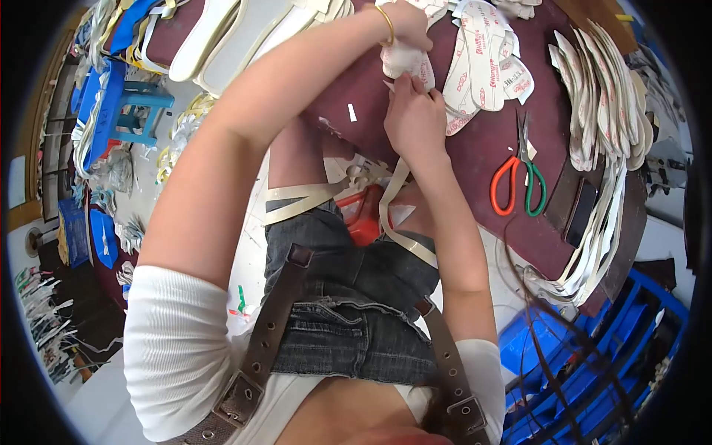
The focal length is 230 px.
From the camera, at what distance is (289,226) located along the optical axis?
431 mm

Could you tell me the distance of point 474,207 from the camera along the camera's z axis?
34.5 cm

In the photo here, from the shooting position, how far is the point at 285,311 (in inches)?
7.36

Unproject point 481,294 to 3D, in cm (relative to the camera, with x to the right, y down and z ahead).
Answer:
(17.2, 10.4, 26.1)

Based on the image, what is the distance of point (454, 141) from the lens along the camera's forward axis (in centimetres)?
32.4

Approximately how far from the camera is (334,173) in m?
1.00

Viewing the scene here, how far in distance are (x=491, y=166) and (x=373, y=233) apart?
0.31 meters

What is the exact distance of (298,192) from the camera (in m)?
0.44

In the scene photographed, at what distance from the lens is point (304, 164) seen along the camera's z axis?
437mm

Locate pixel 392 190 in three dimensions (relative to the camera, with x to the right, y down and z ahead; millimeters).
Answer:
(71, -52, 425)

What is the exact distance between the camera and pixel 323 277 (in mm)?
359

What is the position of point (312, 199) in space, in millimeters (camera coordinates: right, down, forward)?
(-83, -36, 444)

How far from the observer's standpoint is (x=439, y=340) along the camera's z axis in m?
0.22
